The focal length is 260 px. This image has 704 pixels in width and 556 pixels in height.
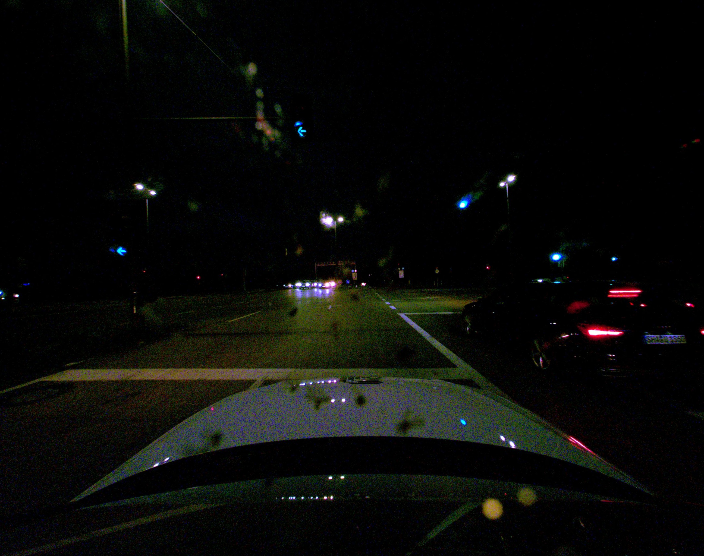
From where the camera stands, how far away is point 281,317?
11.1 meters

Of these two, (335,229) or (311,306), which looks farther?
(335,229)

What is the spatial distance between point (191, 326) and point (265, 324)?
94.8 inches

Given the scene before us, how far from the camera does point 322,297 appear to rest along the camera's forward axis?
2427 centimetres

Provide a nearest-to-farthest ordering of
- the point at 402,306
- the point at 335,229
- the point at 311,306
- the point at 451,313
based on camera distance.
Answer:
the point at 451,313
the point at 402,306
the point at 311,306
the point at 335,229

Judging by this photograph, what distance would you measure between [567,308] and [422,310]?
29.8 feet

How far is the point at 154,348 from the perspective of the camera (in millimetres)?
6271

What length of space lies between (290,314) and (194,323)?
3778 mm

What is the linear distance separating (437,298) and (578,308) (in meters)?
17.3

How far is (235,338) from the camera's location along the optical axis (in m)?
7.19

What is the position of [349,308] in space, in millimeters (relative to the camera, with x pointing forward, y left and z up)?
(14498, 384, -1724)

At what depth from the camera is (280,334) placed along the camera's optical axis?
7.64 metres

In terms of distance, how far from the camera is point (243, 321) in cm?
1026

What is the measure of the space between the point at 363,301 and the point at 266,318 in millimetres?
8920

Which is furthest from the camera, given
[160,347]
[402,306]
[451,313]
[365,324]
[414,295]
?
[414,295]

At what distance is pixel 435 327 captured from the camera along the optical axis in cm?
813

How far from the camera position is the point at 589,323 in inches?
135

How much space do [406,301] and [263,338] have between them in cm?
1265

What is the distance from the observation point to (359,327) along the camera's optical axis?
333 inches

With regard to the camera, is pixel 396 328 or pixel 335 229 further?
pixel 335 229

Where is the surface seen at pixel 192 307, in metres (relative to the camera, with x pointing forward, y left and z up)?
(17.03, 10.61, -2.00)

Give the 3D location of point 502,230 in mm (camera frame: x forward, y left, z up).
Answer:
(54512, -30176, 9493)
